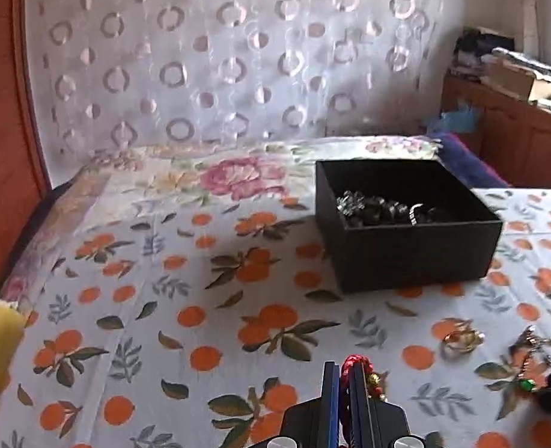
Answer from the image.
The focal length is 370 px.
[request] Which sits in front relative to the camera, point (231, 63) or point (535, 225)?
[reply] Point (535, 225) is nearer.
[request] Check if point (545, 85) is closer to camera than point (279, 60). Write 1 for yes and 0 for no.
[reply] 1
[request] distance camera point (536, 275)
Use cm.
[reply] Point (536, 275) sits about 27 cm away.
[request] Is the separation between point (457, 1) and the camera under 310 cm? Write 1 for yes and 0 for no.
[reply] 1
